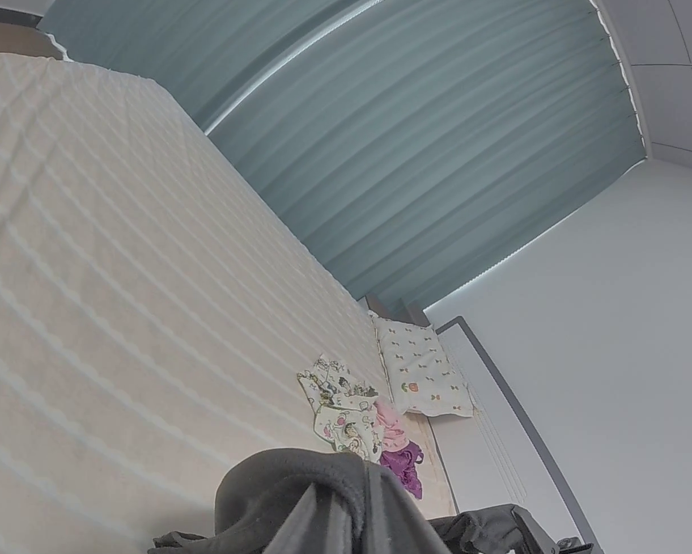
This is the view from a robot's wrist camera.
**What's the distance from my viewpoint to point (168, 272)?
a. 544 millimeters
b. 126 millimeters
c. 262 millimeters**
a.

**Which is nearer to the camera, would you say: point (489, 304) or point (598, 310)?
a. point (489, 304)
b. point (598, 310)**
b.

**Who's closer to the camera, point (442, 173) or point (126, 291)?
a. point (126, 291)
b. point (442, 173)**
a.

**i need the depth for point (529, 71)
a. 878 millimeters
b. 1431 millimeters**
b.

**Compute the depth of point (569, 510) in camera coordinates.
a. 135 millimeters
b. 297 millimeters
c. 652 millimeters
d. 1431 millimeters**
c.

